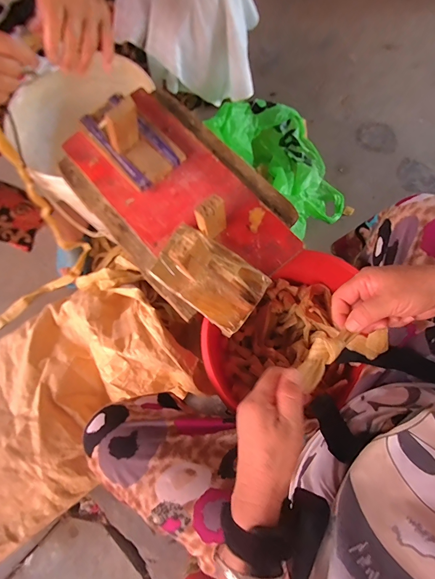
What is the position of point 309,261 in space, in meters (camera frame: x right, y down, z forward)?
(0.168, -0.051, 0.575)

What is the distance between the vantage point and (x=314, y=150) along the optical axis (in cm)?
88.6

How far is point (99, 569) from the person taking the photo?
73.8 centimetres

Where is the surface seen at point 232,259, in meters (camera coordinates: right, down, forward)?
(0.019, -0.040, 0.416)

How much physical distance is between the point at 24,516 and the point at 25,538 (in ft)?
0.151

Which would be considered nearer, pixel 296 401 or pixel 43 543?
pixel 296 401

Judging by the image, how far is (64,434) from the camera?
67.1 centimetres

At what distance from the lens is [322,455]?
36.3 cm

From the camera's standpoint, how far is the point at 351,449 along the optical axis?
33.4 centimetres

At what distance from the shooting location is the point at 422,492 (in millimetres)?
250

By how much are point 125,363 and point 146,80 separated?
587mm

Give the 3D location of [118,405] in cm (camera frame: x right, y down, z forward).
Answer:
(-13.6, 16.0, 43.1)

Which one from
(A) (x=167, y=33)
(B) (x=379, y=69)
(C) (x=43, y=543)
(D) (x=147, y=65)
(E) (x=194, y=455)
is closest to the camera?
(E) (x=194, y=455)

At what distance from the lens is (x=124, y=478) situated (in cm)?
38.1

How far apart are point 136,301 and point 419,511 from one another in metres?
0.560

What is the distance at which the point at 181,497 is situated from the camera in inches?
14.58

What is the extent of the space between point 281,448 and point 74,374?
60.0cm

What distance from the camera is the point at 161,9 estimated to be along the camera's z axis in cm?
58.0

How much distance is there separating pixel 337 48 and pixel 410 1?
0.377 meters

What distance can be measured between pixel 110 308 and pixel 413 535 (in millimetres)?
661

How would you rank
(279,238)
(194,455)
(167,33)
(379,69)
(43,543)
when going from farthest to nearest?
(379,69) → (43,543) → (167,33) → (279,238) → (194,455)

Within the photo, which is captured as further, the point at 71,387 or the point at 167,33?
the point at 71,387

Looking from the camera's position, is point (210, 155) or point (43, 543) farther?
point (43, 543)
